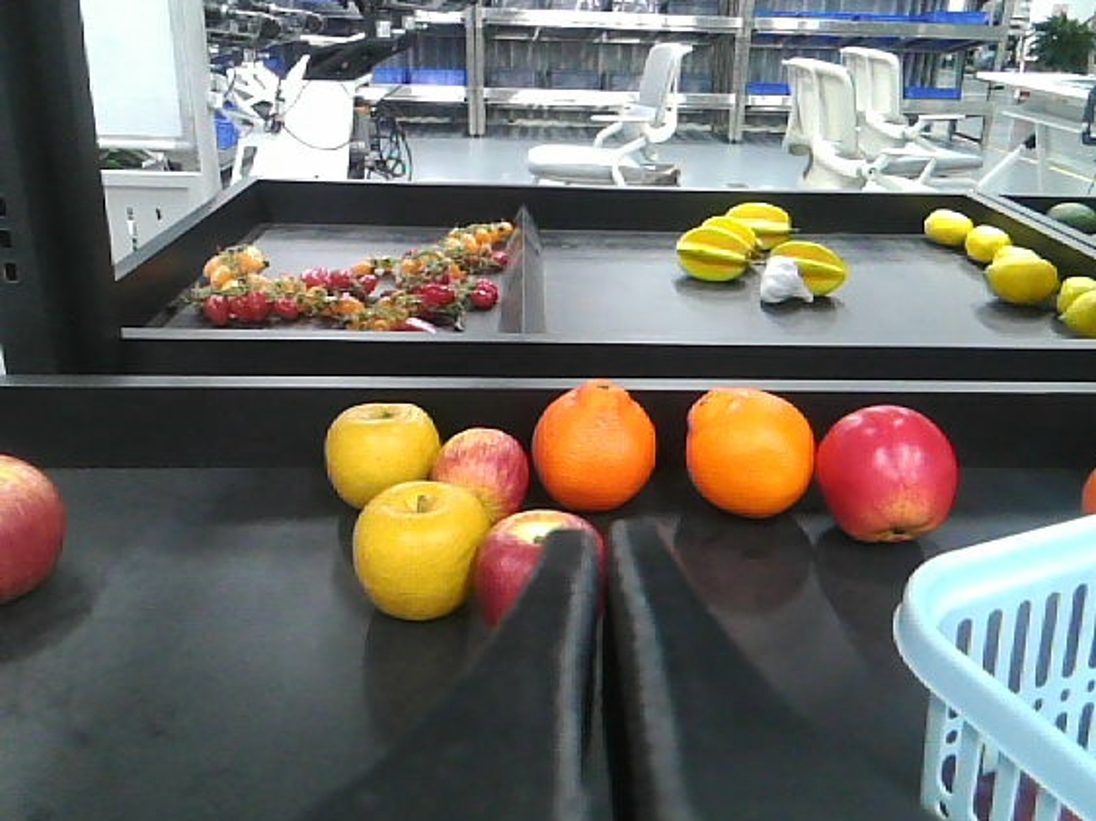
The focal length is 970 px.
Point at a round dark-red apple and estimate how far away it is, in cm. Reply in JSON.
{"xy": [886, 463], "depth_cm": 64.6}
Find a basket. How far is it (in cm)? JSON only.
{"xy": [1028, 632], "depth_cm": 40.1}
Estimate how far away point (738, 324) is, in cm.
111.6
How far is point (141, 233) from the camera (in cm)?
136.2
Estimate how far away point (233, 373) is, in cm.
83.3
